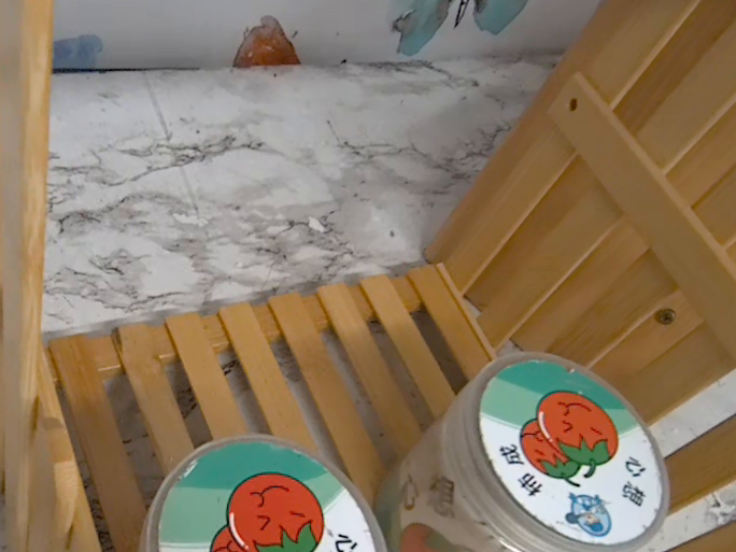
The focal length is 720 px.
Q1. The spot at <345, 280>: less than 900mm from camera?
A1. yep

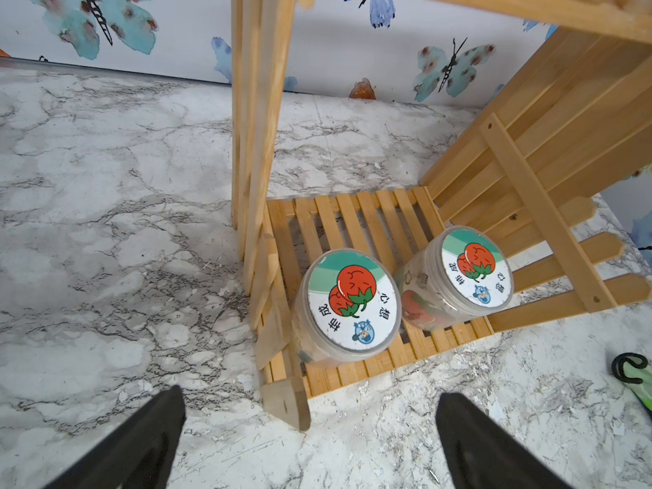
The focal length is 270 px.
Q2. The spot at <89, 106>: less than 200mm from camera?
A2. nope

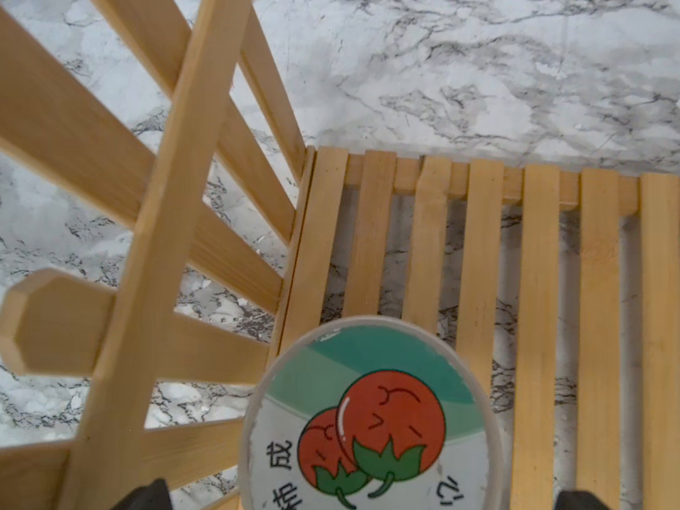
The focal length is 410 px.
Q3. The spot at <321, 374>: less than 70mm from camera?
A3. nope

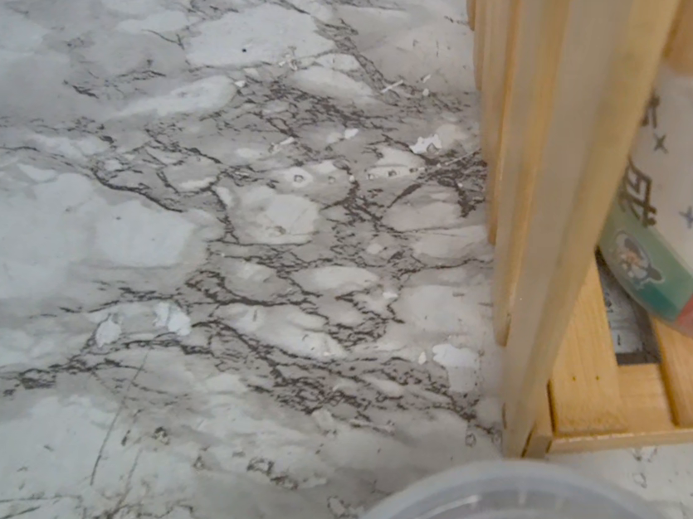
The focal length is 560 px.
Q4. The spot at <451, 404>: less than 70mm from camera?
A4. nope

